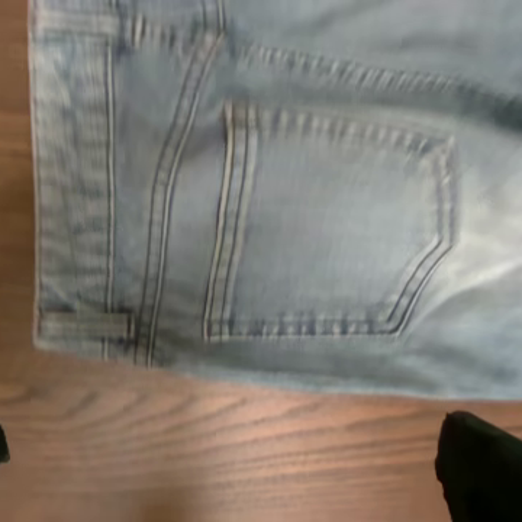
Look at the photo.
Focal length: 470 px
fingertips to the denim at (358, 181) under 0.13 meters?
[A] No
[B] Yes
[A] No
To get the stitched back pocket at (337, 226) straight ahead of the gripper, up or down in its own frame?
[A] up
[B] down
[B] down
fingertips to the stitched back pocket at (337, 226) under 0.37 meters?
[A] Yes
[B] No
[A] Yes
